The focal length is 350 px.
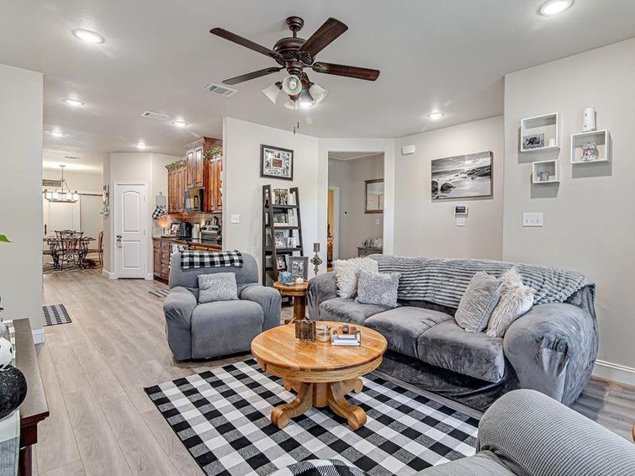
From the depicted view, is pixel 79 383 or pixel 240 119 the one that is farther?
pixel 240 119

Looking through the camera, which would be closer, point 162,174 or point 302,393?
point 302,393

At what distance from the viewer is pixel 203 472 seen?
69.2 inches

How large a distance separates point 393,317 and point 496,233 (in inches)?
102

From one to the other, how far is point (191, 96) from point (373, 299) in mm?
3064

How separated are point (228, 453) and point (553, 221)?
3.06 meters

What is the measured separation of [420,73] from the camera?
3324 millimetres

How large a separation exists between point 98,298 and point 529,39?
255 inches

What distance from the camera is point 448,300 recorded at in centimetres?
295

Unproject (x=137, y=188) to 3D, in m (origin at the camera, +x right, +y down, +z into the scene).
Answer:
(-3.83, -1.05, 7.79)

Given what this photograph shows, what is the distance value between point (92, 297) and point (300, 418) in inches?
201

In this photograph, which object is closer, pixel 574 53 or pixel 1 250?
pixel 574 53

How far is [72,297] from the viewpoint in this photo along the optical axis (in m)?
5.93

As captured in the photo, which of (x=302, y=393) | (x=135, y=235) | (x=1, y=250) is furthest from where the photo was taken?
(x=135, y=235)

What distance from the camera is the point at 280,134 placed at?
214 inches

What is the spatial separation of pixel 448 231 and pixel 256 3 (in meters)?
3.81

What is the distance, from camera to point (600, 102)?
9.04 ft

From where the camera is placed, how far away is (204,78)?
142 inches

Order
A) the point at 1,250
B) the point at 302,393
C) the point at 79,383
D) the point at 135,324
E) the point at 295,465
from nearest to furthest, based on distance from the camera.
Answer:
the point at 295,465, the point at 302,393, the point at 79,383, the point at 1,250, the point at 135,324

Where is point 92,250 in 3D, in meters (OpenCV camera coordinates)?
(-6.24, 0.34, 10.25)

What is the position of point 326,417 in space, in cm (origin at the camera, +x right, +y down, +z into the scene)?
(6, 113, 222)

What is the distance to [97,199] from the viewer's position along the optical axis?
37.7 feet

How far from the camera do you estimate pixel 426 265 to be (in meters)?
3.34
